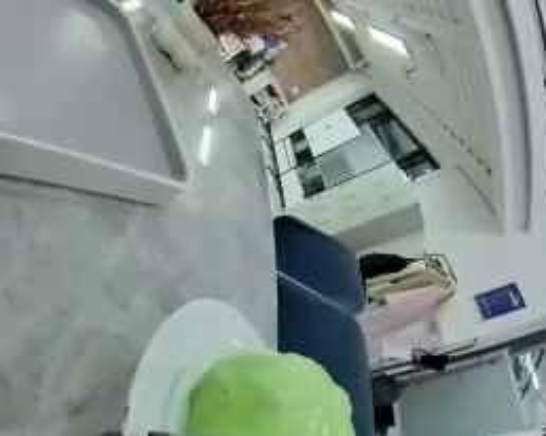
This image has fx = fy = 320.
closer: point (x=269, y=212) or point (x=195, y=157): point (x=195, y=157)
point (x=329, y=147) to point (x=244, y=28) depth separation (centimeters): 547
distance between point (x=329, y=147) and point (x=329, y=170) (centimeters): 40
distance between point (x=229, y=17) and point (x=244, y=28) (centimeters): 3
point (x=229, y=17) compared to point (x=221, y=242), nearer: point (x=221, y=242)
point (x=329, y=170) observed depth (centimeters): 591
